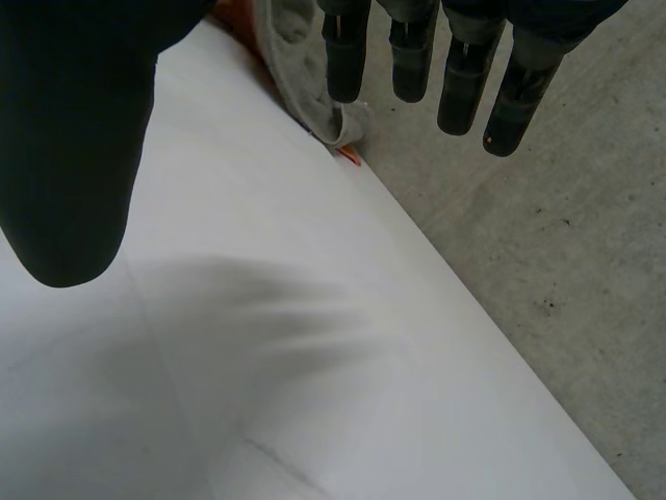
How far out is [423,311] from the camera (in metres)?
0.41

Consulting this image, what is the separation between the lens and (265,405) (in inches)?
7.22

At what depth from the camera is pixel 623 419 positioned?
0.51 m

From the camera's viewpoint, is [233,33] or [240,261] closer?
[240,261]

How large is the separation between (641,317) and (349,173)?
42.3 cm

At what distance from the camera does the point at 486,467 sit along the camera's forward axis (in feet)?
0.92

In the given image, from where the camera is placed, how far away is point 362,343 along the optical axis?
0.28 m

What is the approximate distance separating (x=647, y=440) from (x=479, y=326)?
0.24m

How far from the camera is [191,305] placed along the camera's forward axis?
19.4 centimetres

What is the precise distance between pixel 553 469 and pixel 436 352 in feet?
0.50

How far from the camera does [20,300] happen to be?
139mm

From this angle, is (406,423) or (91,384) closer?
(91,384)

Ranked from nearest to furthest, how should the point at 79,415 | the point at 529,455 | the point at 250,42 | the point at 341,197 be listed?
1. the point at 79,415
2. the point at 529,455
3. the point at 341,197
4. the point at 250,42

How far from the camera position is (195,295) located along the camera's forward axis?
0.657ft

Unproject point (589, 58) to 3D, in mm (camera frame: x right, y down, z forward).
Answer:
(367, -265, 572)

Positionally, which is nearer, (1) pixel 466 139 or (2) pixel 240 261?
(2) pixel 240 261

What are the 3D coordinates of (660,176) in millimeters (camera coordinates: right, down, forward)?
(419, -89, 513)

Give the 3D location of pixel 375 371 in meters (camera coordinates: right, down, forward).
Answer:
(0.030, 0.081, 0.267)

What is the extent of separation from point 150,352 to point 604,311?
570mm

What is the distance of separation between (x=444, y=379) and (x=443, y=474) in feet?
0.33

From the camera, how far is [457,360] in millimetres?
381

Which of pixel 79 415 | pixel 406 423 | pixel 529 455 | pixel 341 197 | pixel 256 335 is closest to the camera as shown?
pixel 79 415

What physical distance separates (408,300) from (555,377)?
30.7 cm
